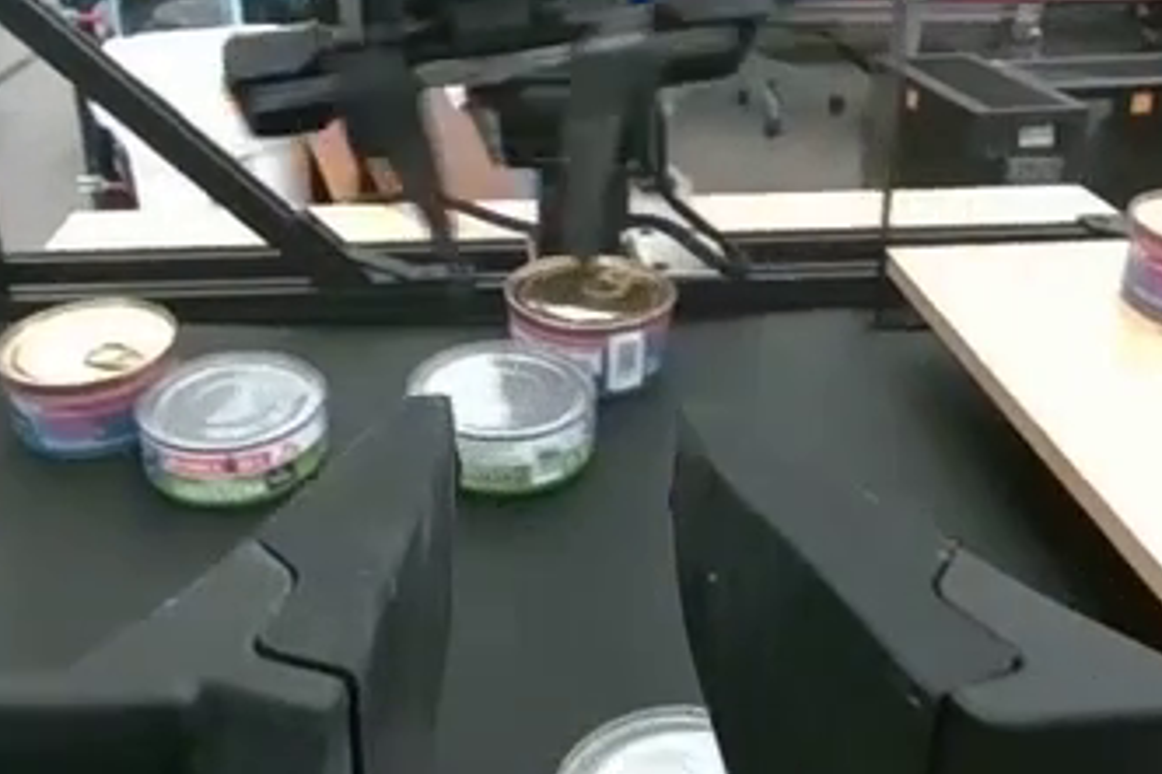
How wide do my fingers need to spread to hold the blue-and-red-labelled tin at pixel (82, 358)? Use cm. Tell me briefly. About 7.1 cm, judging by the image.
